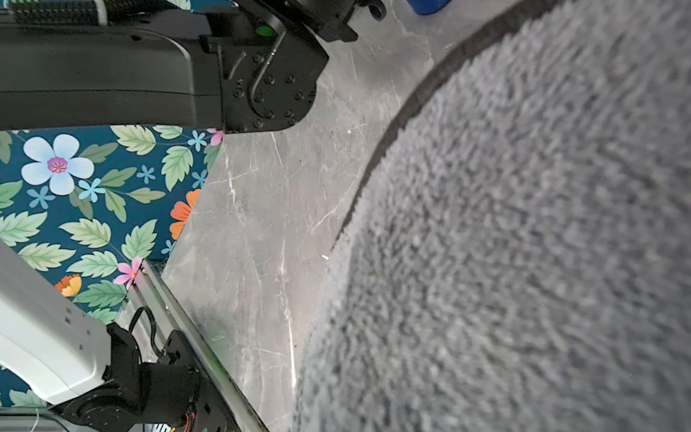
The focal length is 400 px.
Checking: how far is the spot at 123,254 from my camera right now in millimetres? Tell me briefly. Somewhere near 738 mm.
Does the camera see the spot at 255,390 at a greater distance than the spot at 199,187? No.
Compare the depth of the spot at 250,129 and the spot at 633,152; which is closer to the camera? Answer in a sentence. The spot at 633,152 is closest.
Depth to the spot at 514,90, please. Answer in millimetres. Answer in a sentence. That's 56 mm.
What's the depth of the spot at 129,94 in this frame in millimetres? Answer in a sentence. The spot at 129,94 sits about 243 mm away.
